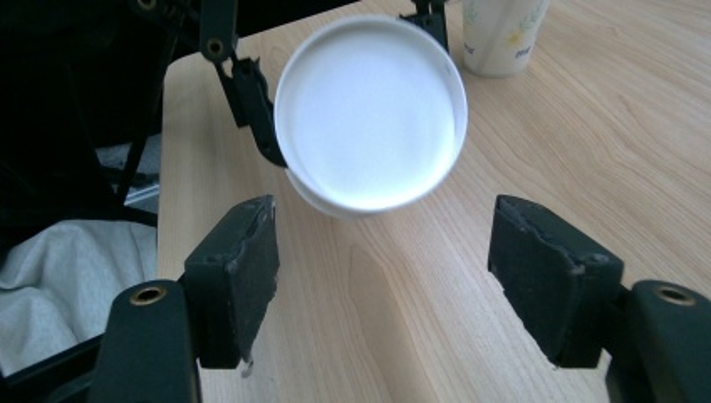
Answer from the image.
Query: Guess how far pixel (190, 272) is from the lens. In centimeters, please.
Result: 6.7 cm
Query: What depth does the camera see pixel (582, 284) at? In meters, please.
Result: 0.066 m
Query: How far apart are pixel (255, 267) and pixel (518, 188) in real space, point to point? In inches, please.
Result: 7.8 in
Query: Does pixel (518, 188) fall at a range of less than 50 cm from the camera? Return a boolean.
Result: true
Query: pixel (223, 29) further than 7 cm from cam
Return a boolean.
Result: true
